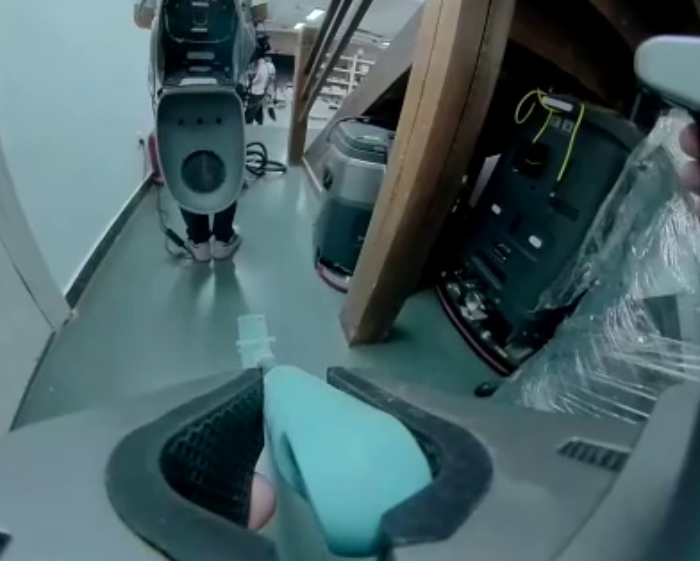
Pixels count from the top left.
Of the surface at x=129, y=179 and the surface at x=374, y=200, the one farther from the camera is the surface at x=129, y=179.
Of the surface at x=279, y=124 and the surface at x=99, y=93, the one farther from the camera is the surface at x=279, y=124.
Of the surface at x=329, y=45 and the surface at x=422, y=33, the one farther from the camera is the surface at x=329, y=45.
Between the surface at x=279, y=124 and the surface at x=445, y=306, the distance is 343 cm.
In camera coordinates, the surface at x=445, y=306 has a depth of 140 cm.
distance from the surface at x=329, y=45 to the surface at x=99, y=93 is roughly 141 cm
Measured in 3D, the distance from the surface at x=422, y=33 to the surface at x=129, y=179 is 184 cm.
